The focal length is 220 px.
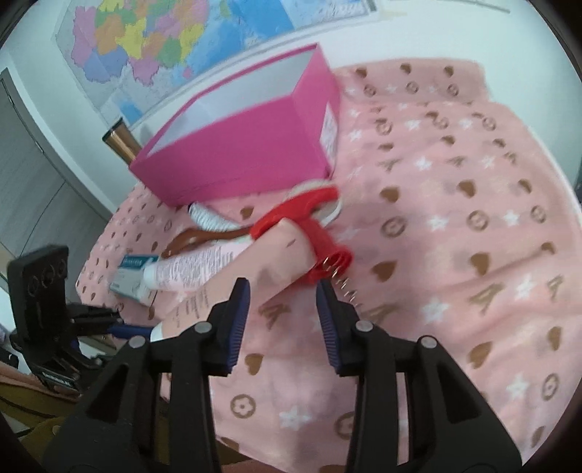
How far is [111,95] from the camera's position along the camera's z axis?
477 mm

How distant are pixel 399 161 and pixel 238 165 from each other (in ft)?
0.564

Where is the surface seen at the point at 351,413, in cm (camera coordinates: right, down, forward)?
(4.2, 11.2, 9.6)

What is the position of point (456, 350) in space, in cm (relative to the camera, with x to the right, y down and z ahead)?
(10.5, 7.3, 8.8)

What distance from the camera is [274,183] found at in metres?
0.245

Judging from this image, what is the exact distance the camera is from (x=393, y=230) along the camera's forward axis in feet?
0.534

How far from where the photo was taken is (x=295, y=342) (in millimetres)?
142

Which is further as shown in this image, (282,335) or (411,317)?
(282,335)

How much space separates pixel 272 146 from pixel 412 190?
0.136 metres

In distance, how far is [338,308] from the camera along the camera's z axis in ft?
0.291

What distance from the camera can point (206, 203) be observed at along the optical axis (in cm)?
30.7

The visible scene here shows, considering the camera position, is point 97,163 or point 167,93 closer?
point 167,93

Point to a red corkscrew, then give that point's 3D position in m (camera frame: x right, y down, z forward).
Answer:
[313, 233], at (0.023, 0.004, 0.163)

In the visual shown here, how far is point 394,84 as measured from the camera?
0.930 ft

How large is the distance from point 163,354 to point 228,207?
0.227 metres

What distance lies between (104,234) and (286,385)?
580mm

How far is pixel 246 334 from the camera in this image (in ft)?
0.530

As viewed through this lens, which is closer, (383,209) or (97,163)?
(383,209)
